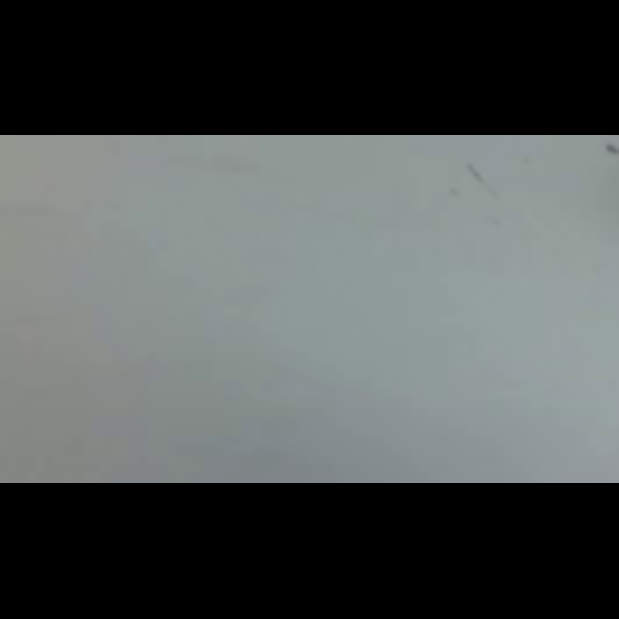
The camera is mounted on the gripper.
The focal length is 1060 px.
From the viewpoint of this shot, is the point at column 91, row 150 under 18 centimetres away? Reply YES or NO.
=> NO.
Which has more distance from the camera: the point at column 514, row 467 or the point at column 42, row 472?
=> point at column 514, row 467
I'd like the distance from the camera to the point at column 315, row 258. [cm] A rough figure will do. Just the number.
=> 26
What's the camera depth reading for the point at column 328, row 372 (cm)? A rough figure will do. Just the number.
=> 24
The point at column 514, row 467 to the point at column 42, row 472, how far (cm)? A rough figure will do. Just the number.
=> 10
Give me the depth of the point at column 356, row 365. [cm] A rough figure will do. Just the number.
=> 25
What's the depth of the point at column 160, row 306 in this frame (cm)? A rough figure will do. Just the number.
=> 24
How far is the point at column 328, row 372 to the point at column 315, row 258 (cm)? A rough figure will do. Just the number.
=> 3
